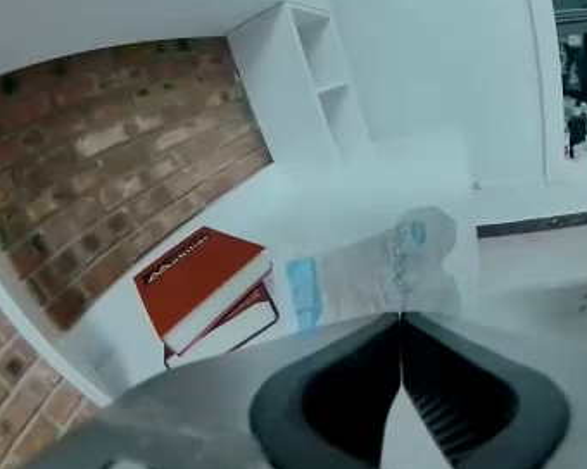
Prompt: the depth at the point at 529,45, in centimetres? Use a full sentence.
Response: The estimated depth of the point at 529,45 from the camera is 55.4 centimetres.

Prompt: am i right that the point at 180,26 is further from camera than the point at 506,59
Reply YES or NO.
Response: NO.

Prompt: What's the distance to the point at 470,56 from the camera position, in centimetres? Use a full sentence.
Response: The point at 470,56 has a depth from the camera of 71.1 centimetres.

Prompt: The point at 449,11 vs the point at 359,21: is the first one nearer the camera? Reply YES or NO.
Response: YES.

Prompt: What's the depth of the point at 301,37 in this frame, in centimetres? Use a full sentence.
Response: The point at 301,37 appears at a camera distance of 77.8 centimetres.

